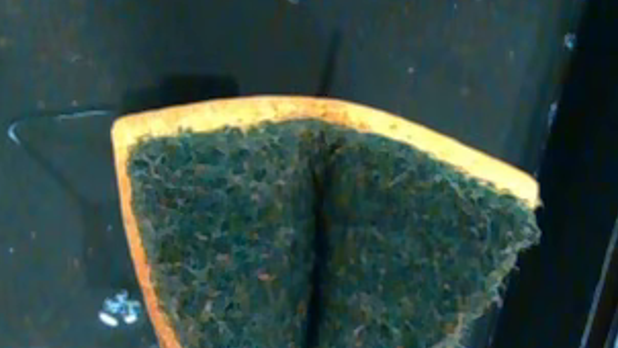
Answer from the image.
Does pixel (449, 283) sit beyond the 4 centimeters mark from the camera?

yes

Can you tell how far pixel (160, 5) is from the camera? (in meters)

about 0.174 meters

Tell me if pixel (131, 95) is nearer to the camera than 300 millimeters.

yes

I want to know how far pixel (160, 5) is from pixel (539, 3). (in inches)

about 4.2 inches

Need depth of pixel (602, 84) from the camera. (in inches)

about 7.1 inches

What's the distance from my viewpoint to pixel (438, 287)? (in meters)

about 0.080 meters

